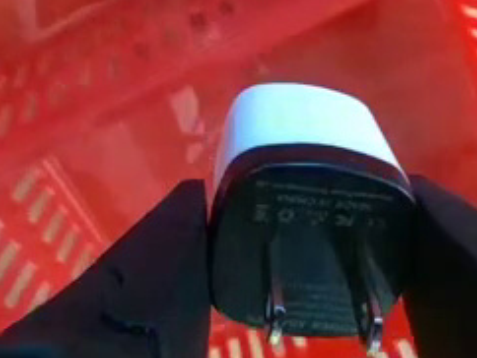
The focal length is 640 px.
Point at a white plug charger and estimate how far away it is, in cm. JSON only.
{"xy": [308, 211], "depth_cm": 8.4}
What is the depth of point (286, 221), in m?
0.08
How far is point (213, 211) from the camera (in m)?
0.09
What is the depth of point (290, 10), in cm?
11.7
